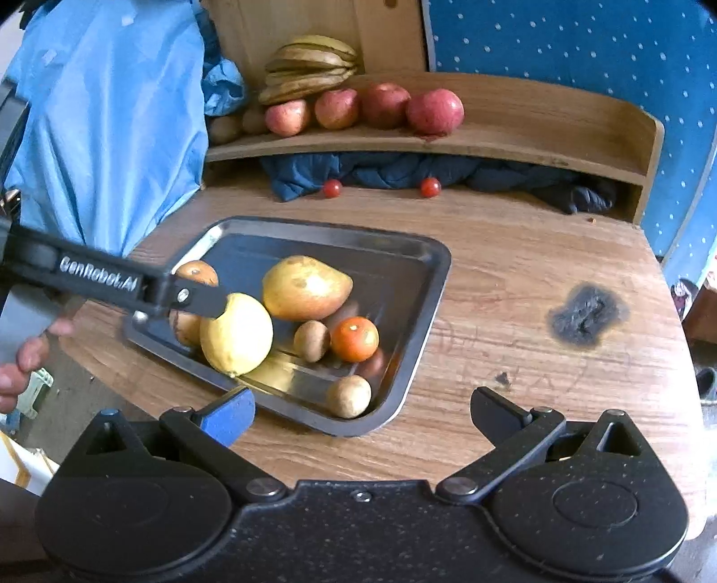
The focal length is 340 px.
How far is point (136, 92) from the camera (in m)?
0.350
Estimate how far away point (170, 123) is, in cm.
40.7
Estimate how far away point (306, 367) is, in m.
0.248
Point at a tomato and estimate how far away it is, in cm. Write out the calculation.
Location: (354, 339)
Edges: (338, 356), (372, 323)
Span in the image = √((372 - 338)² + (356 - 323)²) = 47 px
Actual span ≈ 3.3 cm
Depth = focal length × actual span / span in the image = 340 × 3.3 / 47 = 23.9 cm
